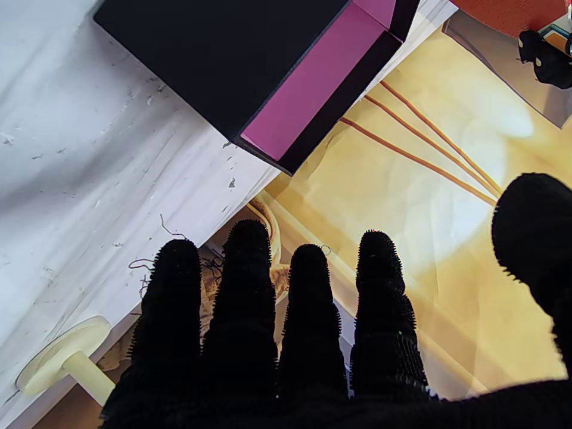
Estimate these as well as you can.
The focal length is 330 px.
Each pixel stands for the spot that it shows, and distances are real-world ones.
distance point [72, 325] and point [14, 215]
19.2 centimeters.
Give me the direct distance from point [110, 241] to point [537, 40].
42.0 centimeters.
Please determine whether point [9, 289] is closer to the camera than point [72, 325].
Yep.
